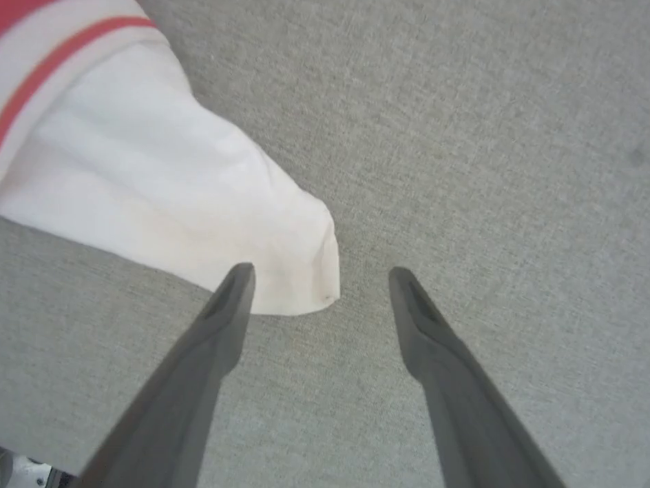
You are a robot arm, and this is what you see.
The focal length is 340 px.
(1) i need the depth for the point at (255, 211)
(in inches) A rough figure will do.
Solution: 5in
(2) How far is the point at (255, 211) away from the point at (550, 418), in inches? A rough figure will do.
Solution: 7in
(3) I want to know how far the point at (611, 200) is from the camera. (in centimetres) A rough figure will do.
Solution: 16cm
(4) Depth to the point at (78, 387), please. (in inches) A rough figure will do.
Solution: 6in
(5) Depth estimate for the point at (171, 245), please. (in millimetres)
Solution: 133mm
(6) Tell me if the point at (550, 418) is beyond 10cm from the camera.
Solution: yep
